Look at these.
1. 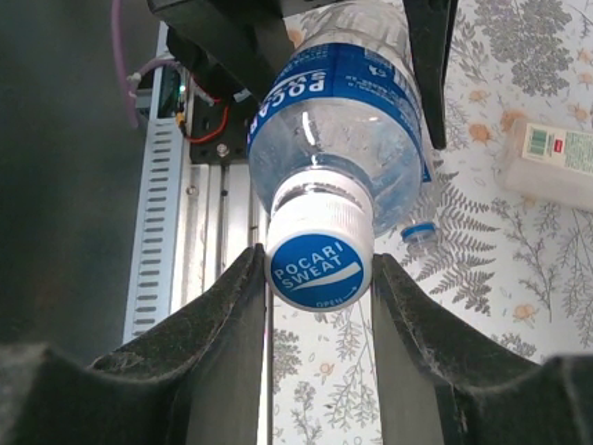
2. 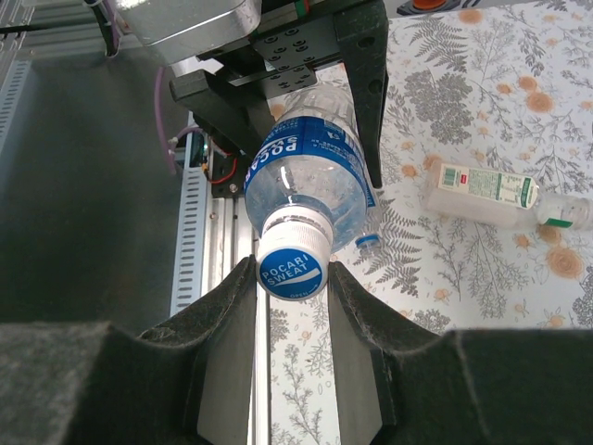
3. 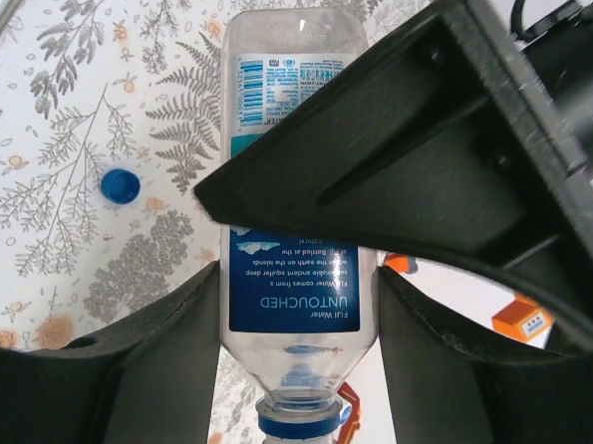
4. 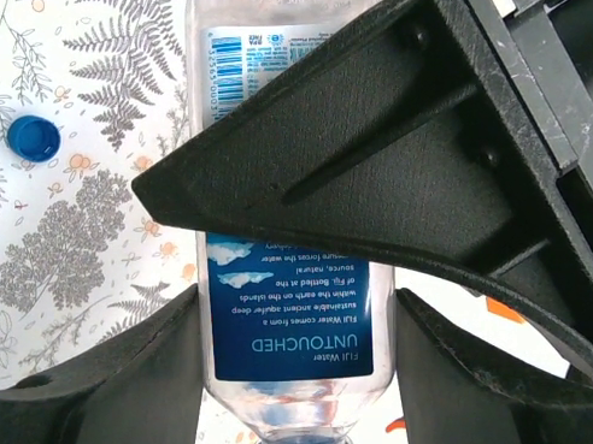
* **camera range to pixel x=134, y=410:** 3.0 inches
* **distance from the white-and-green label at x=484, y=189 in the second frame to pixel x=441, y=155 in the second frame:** 4.5 inches
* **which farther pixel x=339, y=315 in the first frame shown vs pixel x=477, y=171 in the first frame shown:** Pixel x=477, y=171 in the first frame shown
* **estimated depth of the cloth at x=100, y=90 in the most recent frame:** 14.5 inches
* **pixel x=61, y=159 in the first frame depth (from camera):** 22.9 inches
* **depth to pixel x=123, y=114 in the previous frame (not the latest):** 13.5 inches
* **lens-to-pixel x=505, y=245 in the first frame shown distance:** 19.3 inches
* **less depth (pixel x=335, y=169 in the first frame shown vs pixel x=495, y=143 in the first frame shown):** Pixel x=335, y=169 in the first frame shown
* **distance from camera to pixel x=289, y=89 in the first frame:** 7.0 inches
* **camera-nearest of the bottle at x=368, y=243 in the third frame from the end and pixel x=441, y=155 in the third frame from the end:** The bottle at x=368, y=243 in the third frame from the end
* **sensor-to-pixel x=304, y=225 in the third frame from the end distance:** 5.8 inches
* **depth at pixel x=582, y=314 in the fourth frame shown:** 4.3 inches
